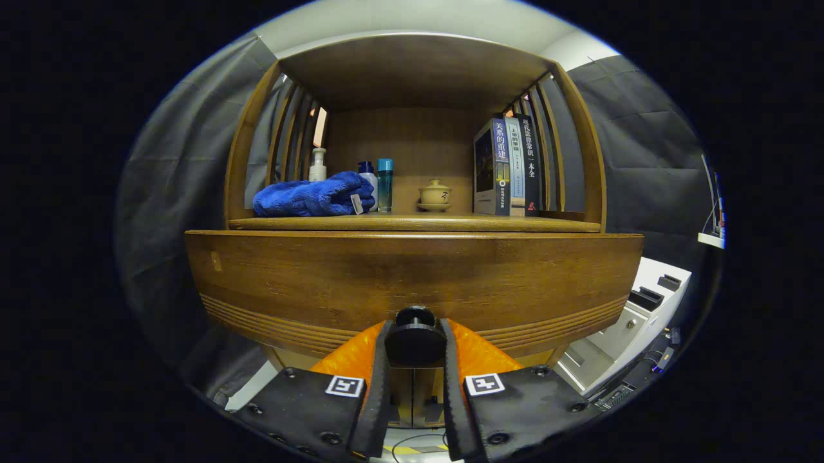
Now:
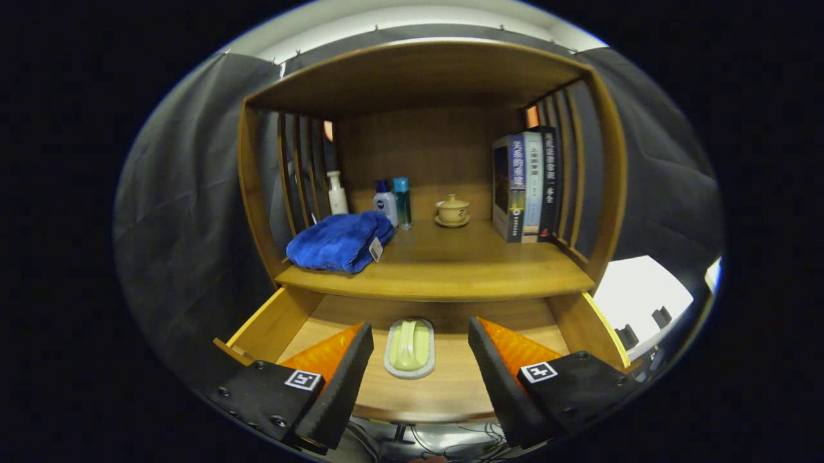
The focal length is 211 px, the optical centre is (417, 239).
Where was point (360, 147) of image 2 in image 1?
[348, 136]
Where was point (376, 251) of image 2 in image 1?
[356, 206]
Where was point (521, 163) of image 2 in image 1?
[503, 140]
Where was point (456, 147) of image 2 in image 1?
[439, 142]
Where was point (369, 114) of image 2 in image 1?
[363, 109]
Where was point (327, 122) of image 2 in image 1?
[323, 110]
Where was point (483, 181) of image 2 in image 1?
[464, 174]
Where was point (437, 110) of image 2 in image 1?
[425, 111]
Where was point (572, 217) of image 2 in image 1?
[557, 182]
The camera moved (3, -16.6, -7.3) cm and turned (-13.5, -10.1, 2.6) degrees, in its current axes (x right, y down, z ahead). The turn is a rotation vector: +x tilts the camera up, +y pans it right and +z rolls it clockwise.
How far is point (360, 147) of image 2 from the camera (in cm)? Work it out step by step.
Match in image 1: (348, 136)
Lens distortion: too large to triangulate
Estimated depth ≈ 56.4 cm
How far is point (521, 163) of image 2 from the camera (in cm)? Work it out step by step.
Match in image 1: (503, 140)
Lens distortion: too large to triangulate
Estimated depth ≈ 34.9 cm
